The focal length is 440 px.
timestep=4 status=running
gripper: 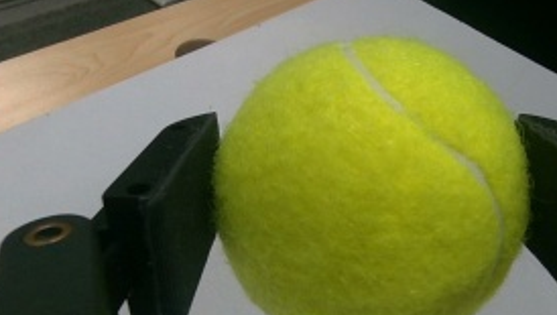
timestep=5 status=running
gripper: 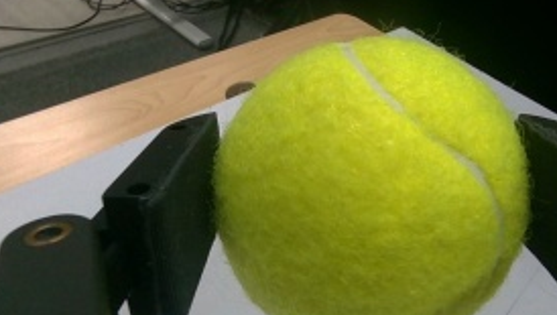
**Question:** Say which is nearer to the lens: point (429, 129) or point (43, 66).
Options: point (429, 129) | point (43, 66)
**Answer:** point (429, 129)

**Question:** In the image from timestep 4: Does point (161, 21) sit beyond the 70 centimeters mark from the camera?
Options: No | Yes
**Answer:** No

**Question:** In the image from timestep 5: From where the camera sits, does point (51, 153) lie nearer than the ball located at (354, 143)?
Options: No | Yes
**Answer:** No

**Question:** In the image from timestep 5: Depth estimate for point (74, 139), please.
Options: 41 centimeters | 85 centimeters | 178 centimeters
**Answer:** 41 centimeters

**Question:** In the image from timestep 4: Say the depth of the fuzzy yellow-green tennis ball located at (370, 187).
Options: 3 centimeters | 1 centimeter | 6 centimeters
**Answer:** 6 centimeters

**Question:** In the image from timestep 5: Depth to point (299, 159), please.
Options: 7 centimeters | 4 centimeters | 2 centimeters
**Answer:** 7 centimeters

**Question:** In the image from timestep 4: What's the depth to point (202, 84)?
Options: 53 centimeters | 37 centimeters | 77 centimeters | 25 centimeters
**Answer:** 37 centimeters

